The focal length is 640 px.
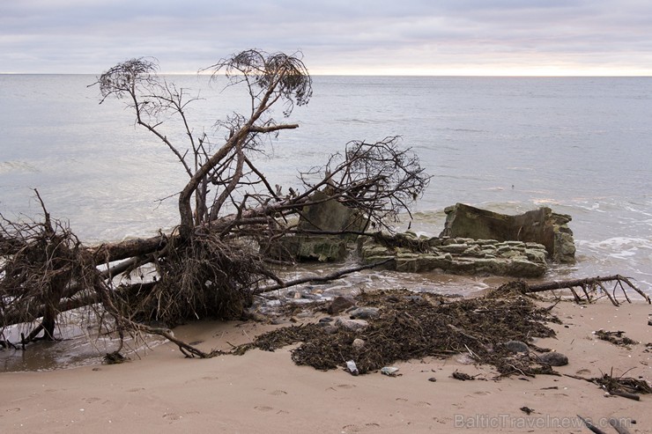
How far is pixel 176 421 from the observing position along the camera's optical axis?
4.43 m

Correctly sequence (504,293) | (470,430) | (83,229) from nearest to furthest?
(470,430) → (504,293) → (83,229)

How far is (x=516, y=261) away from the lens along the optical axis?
10.8m

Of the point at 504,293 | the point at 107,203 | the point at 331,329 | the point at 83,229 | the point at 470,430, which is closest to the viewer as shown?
the point at 470,430

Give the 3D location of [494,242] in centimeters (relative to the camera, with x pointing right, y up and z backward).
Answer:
(313, -47, -1181)

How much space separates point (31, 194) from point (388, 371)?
680 inches

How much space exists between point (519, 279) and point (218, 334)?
5.17 meters

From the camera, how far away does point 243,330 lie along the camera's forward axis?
7.43m

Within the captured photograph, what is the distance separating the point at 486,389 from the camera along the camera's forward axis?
5277mm

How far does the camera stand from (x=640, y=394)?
520 centimetres

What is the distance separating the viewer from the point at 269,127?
8289 mm

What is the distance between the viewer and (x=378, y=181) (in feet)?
31.1

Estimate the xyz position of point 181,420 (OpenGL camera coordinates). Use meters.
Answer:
(-1.01, -1.42, -4.45)

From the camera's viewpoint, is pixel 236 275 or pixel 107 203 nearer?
pixel 236 275

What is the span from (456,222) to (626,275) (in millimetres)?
3099

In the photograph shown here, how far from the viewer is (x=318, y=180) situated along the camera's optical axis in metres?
22.1

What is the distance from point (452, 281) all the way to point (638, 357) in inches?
168

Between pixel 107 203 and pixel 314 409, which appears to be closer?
pixel 314 409

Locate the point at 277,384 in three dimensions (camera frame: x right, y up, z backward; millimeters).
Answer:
(-413, -1416, -5383)

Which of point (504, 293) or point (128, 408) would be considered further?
point (504, 293)

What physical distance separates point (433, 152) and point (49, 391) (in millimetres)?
27998

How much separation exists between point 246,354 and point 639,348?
4024mm

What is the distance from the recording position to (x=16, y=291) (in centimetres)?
643
